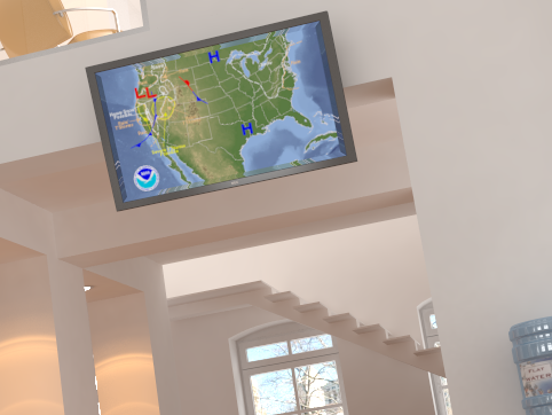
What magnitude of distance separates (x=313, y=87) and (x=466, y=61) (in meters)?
0.85

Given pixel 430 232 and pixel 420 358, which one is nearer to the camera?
pixel 430 232

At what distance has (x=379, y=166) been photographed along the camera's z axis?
8093 mm

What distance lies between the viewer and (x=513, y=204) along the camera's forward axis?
5338mm

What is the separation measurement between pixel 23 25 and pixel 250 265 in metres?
6.39

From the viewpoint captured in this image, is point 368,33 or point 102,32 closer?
point 368,33

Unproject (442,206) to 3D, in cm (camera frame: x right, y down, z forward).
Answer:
(89, 0, 542)

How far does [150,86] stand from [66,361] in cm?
337

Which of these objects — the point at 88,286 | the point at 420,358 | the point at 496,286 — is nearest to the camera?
the point at 496,286

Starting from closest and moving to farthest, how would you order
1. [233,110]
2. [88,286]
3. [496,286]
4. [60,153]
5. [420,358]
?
[496,286] → [233,110] → [60,153] → [88,286] → [420,358]

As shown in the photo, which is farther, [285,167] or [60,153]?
[60,153]

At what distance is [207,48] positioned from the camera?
223 inches

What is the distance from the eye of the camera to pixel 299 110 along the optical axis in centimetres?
558

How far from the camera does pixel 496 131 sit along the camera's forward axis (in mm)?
5444

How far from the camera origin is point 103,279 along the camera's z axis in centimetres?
961

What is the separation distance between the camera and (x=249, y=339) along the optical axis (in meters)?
12.5

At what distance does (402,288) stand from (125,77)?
6.70m

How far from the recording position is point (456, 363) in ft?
17.1

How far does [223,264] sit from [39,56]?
21.1 ft

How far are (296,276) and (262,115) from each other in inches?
262

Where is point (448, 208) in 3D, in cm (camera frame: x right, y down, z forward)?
(92, 0, 541)

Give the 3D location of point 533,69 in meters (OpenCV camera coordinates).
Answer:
(1.38, -0.74, 5.47)

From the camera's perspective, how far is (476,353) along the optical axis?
5213 mm
